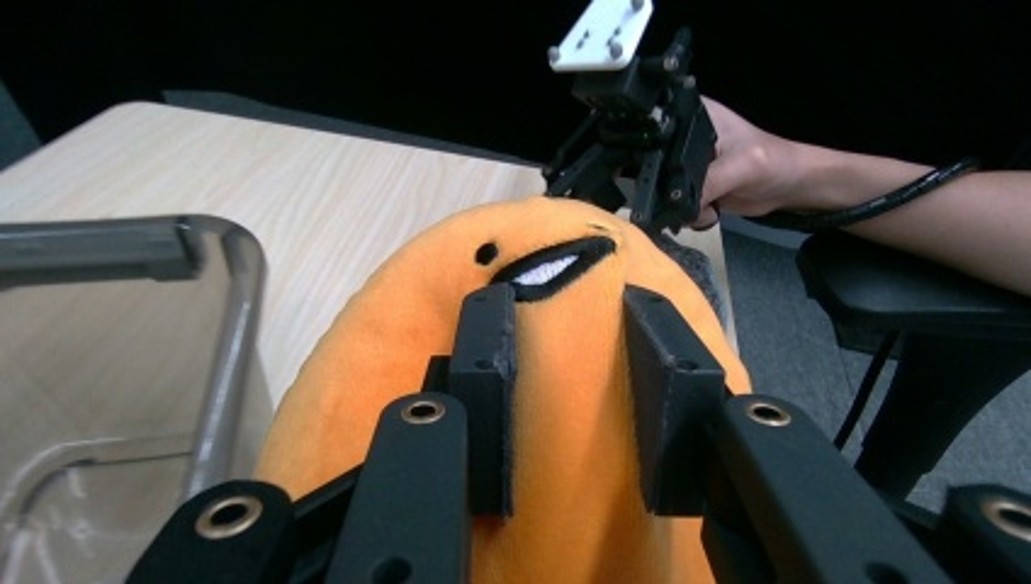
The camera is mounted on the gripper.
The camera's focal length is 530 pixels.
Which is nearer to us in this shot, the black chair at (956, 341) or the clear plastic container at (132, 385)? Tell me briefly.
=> Closer: the clear plastic container
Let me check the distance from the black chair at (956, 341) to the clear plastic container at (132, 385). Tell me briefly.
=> It's about 56.2 centimeters.
